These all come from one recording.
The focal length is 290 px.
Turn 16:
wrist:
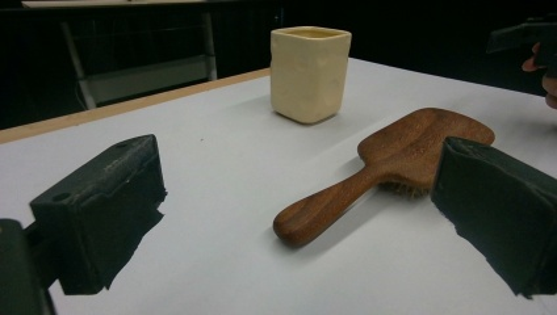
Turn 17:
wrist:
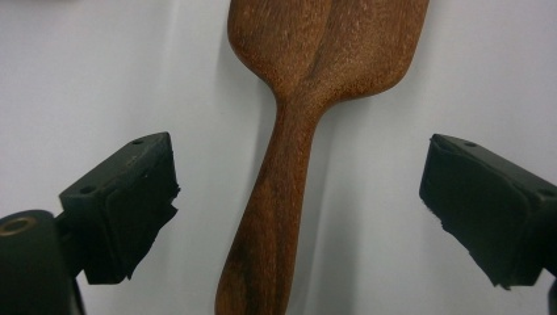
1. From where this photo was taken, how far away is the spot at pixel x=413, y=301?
13.4cm
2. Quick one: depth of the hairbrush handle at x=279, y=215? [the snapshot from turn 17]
11.6cm
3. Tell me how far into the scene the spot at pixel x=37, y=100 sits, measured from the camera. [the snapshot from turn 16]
135.1cm
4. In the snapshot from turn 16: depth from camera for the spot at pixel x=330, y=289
18.2cm
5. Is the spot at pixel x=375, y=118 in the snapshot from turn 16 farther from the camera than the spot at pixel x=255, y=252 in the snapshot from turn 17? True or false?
true
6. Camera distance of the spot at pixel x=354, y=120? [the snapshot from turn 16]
40.3cm
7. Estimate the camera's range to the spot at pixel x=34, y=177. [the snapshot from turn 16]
27.2cm
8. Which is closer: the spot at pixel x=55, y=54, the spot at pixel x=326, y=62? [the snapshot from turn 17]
the spot at pixel x=326, y=62
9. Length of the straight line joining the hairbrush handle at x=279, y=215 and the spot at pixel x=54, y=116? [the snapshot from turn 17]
13.7cm
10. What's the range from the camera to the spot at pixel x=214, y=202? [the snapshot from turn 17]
14.5cm
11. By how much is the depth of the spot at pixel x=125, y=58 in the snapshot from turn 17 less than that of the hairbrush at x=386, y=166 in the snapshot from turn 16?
8.2cm
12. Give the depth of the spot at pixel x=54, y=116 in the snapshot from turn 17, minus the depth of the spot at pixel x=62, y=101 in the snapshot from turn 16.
-128.7cm
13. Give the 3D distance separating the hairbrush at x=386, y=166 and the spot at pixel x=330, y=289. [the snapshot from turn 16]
11.3cm
